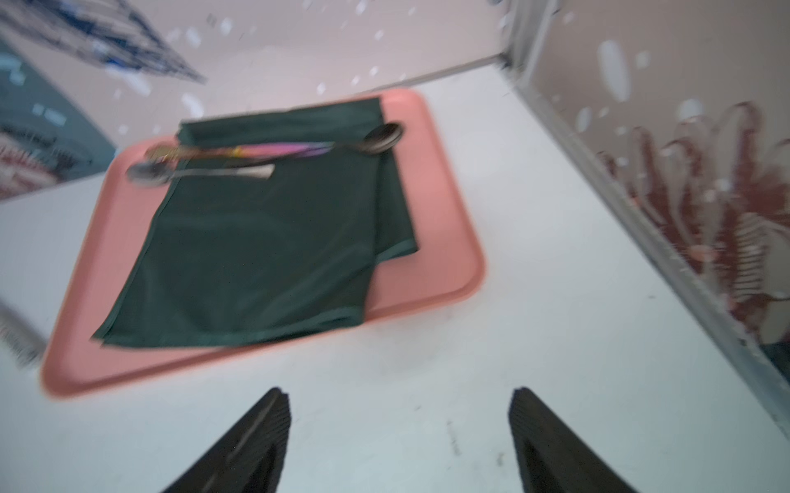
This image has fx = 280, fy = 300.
How far are you from the pink tray seen at (427,274)? Measure from the fingertips. Use inches.

approximately 6 inches

